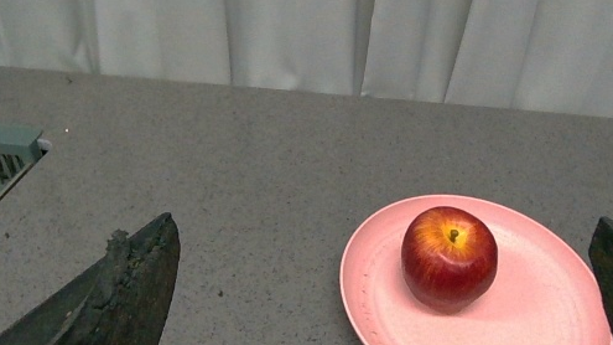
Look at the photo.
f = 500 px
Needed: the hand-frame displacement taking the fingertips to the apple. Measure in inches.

Expressed in the hand's own frame, the displacement to the apple is 3.2 in right, 8.0 in down and 8.6 in forward.

